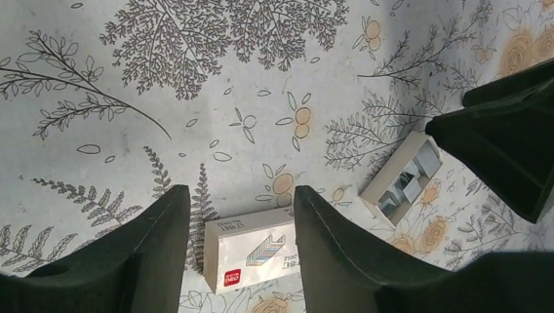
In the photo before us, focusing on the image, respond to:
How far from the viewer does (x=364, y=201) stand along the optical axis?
0.855 feet

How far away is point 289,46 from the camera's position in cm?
19.8

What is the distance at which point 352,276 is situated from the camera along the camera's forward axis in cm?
7.1

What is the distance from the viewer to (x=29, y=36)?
0.445ft

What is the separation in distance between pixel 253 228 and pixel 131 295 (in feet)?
0.436

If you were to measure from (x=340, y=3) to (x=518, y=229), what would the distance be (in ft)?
1.022

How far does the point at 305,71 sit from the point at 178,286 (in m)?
0.126

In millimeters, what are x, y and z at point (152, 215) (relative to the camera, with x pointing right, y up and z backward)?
(-32, -15, -107)

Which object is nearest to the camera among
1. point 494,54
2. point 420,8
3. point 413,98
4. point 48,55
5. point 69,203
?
point 48,55

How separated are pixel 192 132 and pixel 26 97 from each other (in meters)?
0.067

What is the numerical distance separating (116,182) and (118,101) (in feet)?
0.111

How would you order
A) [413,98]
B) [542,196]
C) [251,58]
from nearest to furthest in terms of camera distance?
1. [251,58]
2. [542,196]
3. [413,98]

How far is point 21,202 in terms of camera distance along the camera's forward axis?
15.0cm

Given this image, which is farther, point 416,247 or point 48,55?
point 416,247

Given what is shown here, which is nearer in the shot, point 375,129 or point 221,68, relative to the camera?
point 221,68

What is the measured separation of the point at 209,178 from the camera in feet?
0.639

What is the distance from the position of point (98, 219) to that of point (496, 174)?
0.201 metres

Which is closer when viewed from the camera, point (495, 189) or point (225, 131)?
point (225, 131)

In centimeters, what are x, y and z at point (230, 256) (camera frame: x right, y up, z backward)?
(-2.2, -4.6, -19.5)

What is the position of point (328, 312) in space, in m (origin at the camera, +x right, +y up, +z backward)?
(0.010, -0.032, -0.089)

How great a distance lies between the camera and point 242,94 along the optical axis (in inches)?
7.52

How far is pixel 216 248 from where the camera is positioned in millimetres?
193

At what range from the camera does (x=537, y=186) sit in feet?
0.706
